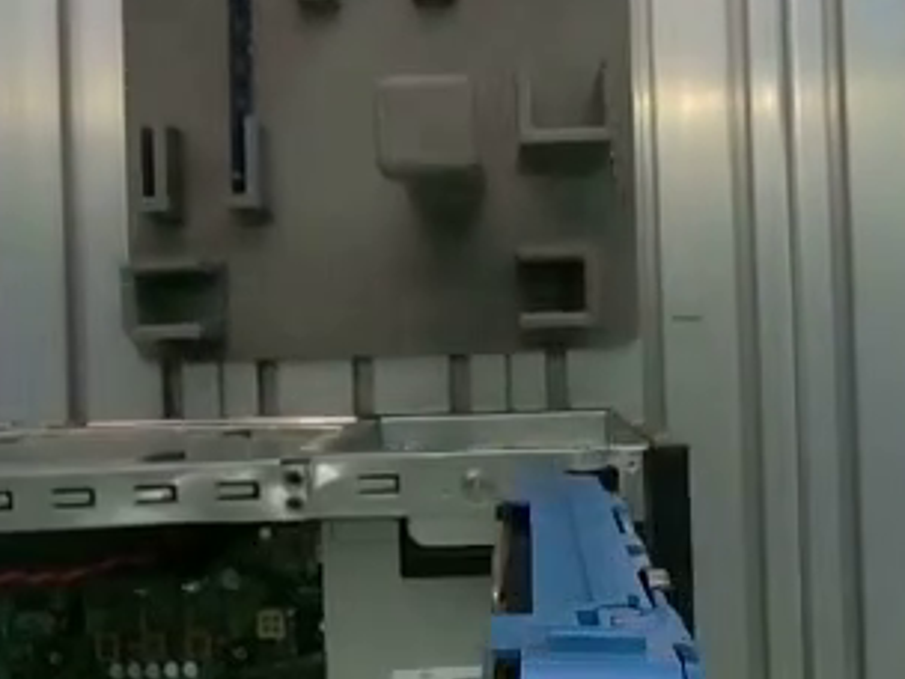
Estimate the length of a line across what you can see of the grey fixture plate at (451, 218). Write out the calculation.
Physical size: about 20.5 cm
Opposite edges: (125, 96), (628, 79)
Apparent size = sqrt((628 - 125)^2 + (96 - 79)^2) = 503 px
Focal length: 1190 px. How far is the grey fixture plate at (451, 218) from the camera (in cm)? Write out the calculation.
Depth = focal length * physical size / apparent size = 1190 * 20.5 / 503 = 48.5 cm
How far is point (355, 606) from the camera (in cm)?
32.9
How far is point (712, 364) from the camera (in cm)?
48.7
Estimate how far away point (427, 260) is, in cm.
48.0
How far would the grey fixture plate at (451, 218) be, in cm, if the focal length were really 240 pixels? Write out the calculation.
Depth = focal length * physical size / apparent size = 240 * 20.5 / 503 = 9.8 cm
